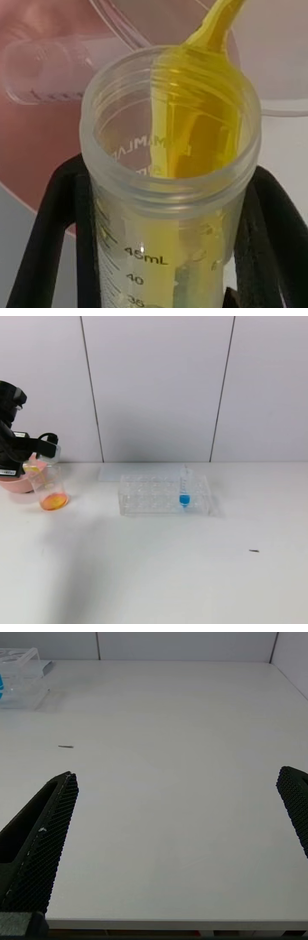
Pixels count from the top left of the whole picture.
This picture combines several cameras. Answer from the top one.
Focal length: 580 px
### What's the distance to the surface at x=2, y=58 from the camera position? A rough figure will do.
11 inches

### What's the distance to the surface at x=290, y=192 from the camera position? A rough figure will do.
12 inches

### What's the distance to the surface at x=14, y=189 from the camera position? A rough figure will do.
11 inches

